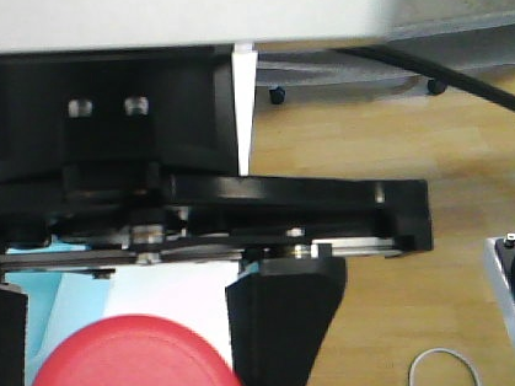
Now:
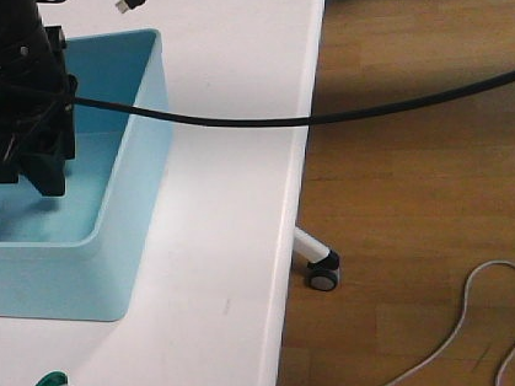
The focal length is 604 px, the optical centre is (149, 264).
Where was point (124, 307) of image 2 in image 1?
out of view
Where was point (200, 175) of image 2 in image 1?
[145, 286]
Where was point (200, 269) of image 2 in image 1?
hidden
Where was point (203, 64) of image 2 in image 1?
hidden
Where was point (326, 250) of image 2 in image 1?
hidden
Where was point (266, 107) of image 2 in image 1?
hidden
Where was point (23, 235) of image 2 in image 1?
out of view
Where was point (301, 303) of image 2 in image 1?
out of view
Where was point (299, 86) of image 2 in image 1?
hidden
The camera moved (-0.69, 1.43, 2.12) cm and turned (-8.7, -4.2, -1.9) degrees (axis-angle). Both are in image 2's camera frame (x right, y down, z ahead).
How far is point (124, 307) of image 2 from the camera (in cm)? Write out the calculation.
Match in image 1: out of view, so can't triangulate
Depth ≈ 41.7 cm
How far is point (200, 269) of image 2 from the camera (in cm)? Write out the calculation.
Match in image 1: hidden, so can't triangulate
Depth ≈ 44.3 cm
